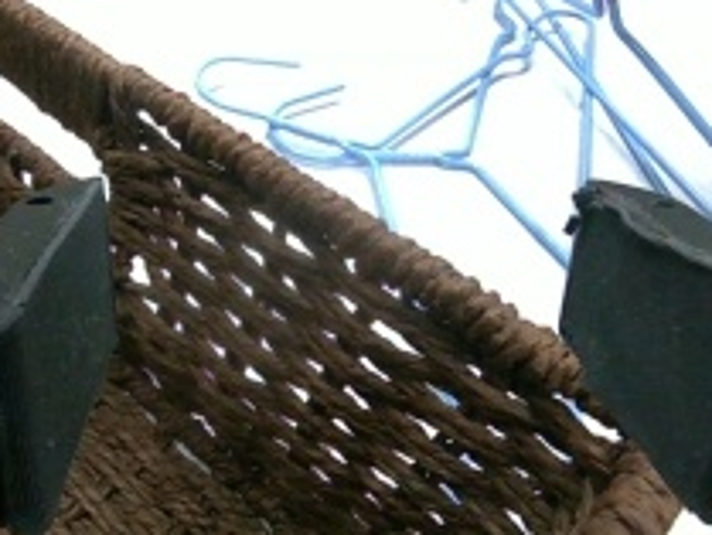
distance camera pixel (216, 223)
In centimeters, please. roughly 17.7 centimeters
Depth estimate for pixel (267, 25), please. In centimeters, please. roughly 43.8 centimeters
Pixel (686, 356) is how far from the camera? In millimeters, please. roughly 88 millimeters
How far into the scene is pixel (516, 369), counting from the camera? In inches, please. roughly 5.3 inches
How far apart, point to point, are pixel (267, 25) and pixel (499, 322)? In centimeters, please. roughly 34.9 centimeters
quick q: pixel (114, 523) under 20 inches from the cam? yep
